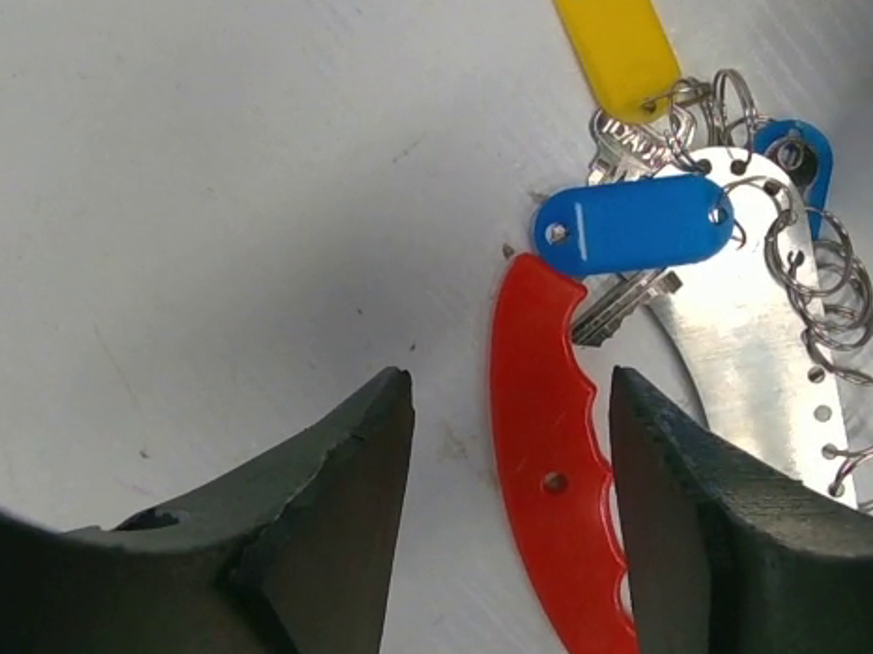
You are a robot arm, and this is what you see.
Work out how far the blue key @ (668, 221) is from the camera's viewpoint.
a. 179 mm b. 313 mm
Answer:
a
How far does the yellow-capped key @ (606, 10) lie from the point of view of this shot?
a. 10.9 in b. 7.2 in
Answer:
b
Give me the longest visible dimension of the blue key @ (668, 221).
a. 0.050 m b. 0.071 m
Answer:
a
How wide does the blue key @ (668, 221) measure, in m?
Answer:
0.022 m
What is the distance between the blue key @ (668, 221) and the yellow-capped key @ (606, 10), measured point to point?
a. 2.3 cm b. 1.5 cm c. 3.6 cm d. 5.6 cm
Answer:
d
